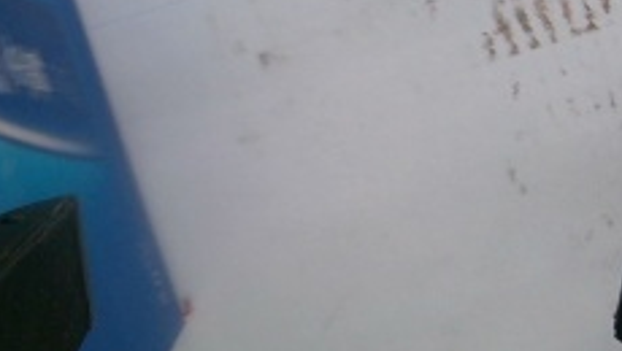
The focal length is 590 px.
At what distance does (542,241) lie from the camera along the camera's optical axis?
32.1cm

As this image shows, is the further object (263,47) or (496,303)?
(496,303)

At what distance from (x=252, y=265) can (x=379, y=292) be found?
0.069m

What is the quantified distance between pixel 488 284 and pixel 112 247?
0.654 feet

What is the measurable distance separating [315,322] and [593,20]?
217 mm

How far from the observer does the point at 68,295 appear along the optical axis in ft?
0.293

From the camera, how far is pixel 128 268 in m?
0.238

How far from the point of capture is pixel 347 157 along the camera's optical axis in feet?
1.010

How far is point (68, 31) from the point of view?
25.7 cm

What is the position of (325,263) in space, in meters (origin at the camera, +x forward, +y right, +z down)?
(0.311, 0.008, 0.047)

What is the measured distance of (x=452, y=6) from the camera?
1.005 ft

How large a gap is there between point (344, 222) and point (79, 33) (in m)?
0.162

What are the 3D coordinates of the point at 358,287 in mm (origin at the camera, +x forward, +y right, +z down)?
(314, 25, 60)

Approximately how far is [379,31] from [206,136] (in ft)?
0.342

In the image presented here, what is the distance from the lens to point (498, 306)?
0.321 metres

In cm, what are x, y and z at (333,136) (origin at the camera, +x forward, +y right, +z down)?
(30.6, 1.2, -2.0)

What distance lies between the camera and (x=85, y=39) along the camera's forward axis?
0.927 feet

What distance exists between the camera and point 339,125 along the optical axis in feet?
1.005

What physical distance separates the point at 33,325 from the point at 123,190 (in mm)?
195
